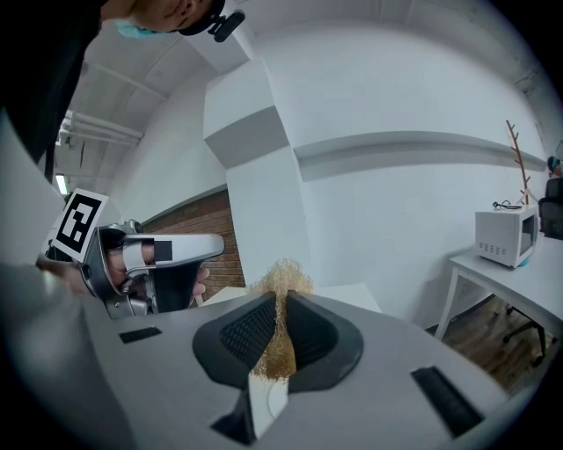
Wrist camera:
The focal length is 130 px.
the surface at <188, 250> depth (from camera): 10.5 centimeters.
depth at the surface at <272, 116>: 47.3 centimeters.
camera range to the surface at <213, 134>: 52.5 centimeters.
